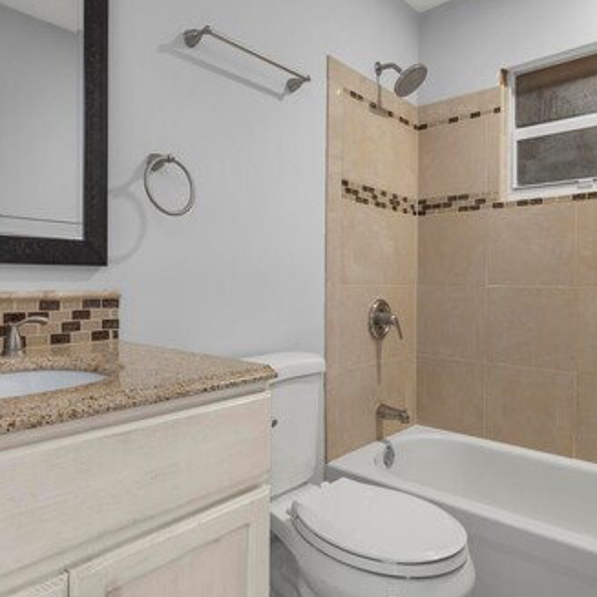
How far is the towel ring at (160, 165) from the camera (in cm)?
138.5
